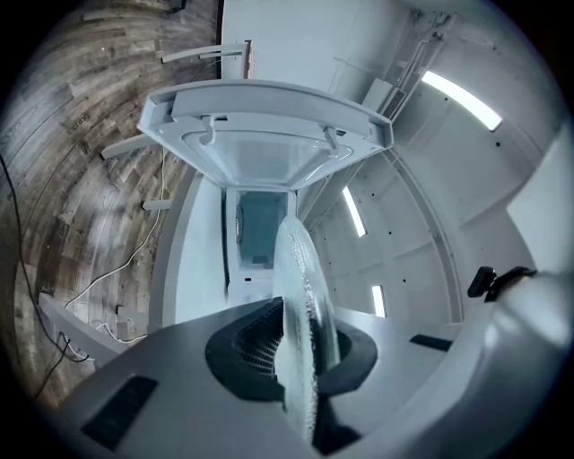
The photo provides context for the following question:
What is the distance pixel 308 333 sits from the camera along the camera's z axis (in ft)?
0.227

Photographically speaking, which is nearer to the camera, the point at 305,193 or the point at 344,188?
the point at 344,188

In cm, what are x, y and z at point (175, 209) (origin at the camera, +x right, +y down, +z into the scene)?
(-22.6, -4.2, 22.8)

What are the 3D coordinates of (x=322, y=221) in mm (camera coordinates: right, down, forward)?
(1356, -309, 5043)

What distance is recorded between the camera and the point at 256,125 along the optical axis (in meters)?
0.101

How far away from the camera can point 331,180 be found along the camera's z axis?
12.191ft

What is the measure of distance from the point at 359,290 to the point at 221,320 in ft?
13.545

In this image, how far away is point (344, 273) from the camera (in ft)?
12.736

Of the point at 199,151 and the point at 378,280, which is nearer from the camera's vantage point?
the point at 199,151

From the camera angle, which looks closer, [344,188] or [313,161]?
[313,161]

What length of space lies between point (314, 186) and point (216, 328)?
452.2cm

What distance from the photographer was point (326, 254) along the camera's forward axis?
15.934 ft

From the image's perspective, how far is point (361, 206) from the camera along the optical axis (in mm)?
3306

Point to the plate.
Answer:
[303, 287]

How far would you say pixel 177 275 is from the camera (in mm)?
169

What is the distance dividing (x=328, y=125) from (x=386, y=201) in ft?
10.980

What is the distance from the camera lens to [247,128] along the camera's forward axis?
0.107 metres

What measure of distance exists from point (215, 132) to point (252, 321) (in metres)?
0.163
